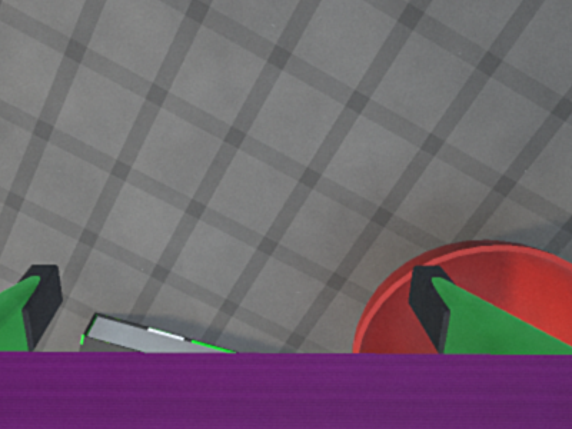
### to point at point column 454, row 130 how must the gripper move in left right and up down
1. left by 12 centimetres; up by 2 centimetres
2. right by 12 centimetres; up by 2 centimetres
2

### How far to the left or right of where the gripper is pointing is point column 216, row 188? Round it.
Left by 1 centimetre

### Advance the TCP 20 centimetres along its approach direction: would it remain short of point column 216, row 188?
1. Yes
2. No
2

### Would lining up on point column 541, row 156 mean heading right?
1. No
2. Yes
2

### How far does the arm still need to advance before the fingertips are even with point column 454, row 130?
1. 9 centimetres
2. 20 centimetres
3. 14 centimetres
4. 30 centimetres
3

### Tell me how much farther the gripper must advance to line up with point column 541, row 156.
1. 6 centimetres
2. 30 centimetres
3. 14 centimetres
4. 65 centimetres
3

